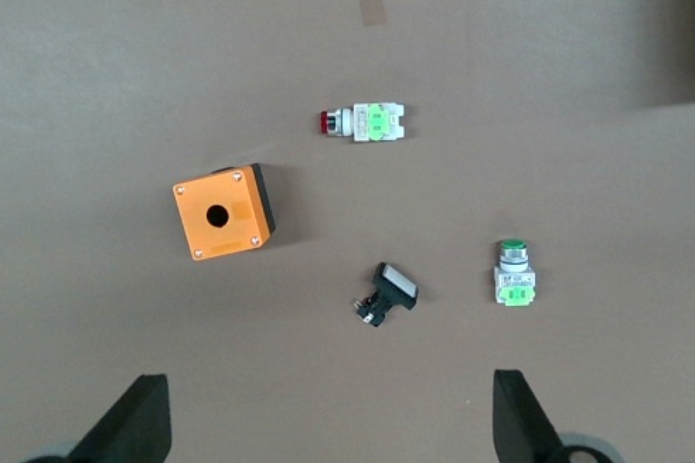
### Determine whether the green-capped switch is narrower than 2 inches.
Yes

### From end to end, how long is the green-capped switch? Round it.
Roughly 3 inches

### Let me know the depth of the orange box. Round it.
Roughly 21 inches

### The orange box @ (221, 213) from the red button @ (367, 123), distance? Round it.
Roughly 7 inches

